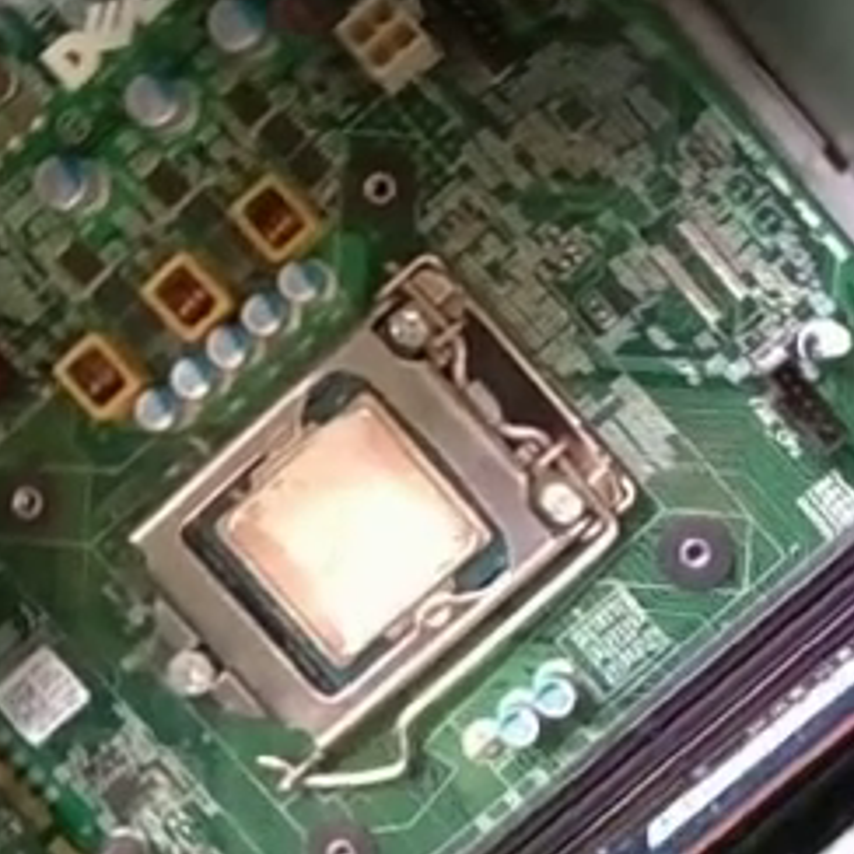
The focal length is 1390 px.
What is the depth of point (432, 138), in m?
0.214
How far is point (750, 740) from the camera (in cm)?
20.3
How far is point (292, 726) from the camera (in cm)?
21.9
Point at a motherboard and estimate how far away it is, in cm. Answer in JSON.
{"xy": [274, 467], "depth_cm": 21.3}
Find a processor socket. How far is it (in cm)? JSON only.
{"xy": [376, 530], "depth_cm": 21.4}
